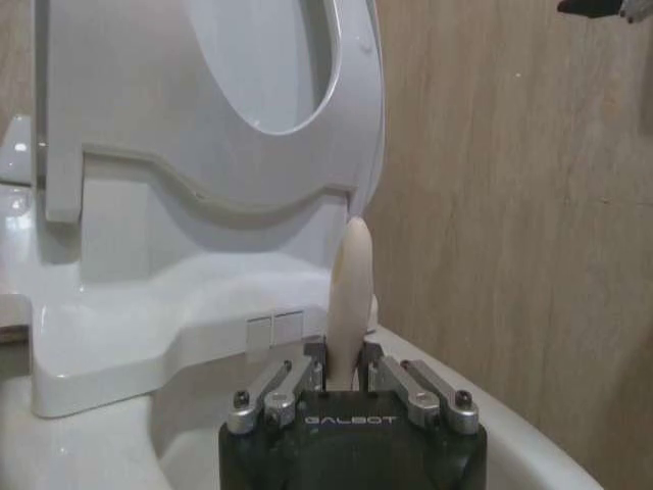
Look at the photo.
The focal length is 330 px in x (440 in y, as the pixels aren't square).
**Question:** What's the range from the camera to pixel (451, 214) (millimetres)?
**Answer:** approximately 725 millimetres

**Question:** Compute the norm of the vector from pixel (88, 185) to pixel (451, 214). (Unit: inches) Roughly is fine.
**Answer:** approximately 26 inches

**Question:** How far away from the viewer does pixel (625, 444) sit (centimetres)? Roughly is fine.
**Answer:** approximately 52 centimetres

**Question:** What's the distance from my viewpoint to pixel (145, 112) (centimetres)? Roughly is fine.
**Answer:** approximately 28 centimetres

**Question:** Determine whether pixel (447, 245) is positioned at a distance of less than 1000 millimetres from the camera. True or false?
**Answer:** true

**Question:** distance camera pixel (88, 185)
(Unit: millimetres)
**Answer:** approximately 260 millimetres

